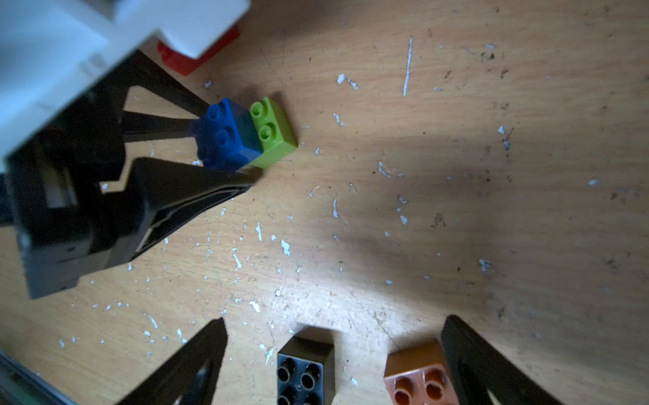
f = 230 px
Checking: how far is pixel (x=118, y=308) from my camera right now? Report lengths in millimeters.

226

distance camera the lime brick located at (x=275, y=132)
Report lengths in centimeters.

14.4

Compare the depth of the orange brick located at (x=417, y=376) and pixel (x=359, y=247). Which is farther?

pixel (x=359, y=247)

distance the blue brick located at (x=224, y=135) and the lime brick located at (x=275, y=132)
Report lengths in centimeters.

3.0

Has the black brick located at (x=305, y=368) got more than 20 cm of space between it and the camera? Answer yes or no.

no

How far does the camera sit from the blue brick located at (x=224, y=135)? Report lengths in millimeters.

136

